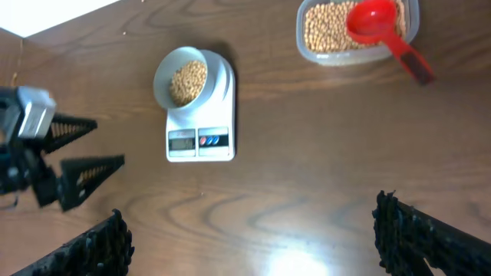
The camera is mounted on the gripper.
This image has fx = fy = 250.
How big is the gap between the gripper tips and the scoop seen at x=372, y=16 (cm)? I estimate 38.4 cm.
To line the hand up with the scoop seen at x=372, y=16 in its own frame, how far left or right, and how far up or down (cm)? Go 18.5 cm right and 8.1 cm up.
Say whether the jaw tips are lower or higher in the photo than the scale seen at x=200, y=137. The jaw tips are lower in the photo.
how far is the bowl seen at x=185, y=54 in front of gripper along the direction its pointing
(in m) 0.415 m ahead.
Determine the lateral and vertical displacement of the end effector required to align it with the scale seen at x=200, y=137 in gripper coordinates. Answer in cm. Move 8.5 cm left and 13.1 cm down.
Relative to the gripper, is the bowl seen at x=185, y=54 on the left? Yes
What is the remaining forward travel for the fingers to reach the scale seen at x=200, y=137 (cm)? It's 36.7 cm.
